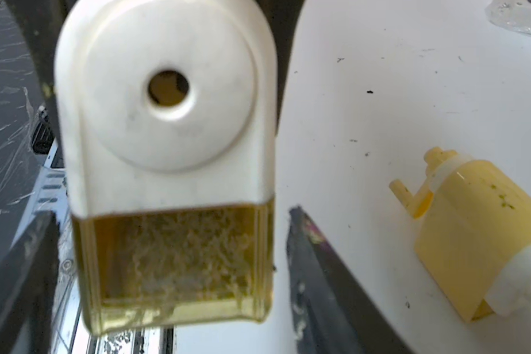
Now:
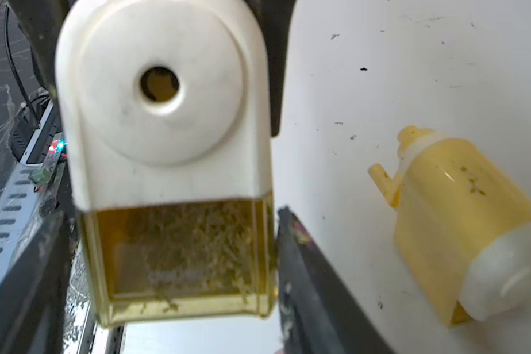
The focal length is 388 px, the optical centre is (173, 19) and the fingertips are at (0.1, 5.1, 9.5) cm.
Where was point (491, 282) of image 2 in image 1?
[520, 282]
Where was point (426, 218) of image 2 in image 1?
[459, 228]
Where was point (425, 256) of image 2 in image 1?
[448, 261]
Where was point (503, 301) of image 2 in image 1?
[527, 299]
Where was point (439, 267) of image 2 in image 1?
[467, 270]
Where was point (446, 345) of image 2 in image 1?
[464, 339]
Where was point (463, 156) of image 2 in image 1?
[491, 175]
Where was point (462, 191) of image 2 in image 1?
[495, 205]
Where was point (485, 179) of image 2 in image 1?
[513, 196]
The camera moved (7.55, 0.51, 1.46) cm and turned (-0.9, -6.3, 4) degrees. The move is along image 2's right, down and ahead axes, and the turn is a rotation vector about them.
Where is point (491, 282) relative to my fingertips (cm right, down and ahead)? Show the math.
In image 1: (520, 282)
Lens distortion: small
Without the rotation = (520, 282) rotated by (0.9, 6.3, -4) degrees = (621, 275)
Disparity in x = 621 − 491 = 130 px
Pixels from centre = 621 − 173 = 448 px
Depth = (focal length × move right − pixels from centre × move ahead) ÷ disparity = (388 × 7.55 − 448 × 1.46) ÷ 130 = (2929.4 − 654.08) ÷ 130 = 2275.32 ÷ 130 = 17.5 cm
Right of the camera ≈ 14.4 cm
Down from the camera ≈ 11.2 cm
From the fingertips = (right, down, depth) − fingertips = (14.4, 11.2, 17.5) − (0.1, 5.1, 9.5) = (14.3, 6.1, 8.0) cm
Between the fingers? no
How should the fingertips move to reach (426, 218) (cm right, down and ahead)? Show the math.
In image 1: (459, 228)
Lens distortion: small
Without the rotation = (459, 228) rotated by (0.9, 6.3, -4) degrees = (544, 216)
Disparity in x = 544 − 426 = 118 px
Pixels from centre = 544 − 173 = 371 px
Depth = (focal length × move right − pixels from centre × move ahead) ÷ disparity = (388 × 7.55 − 371 × 1.46) ÷ 118 = (2929.4 − 541.66) ÷ 118 = 2387.74 ÷ 118 = 20.2 cm
Right of the camera ≈ 13.2 cm
Down from the camera ≈ 9.8 cm
From the fingertips = (right, down, depth) − fingertips = (13.2, 9.8, 20.2) − (0.1, 5.1, 9.5) = (13.1, 4.7, 10.7) cm
Between the fingers? no
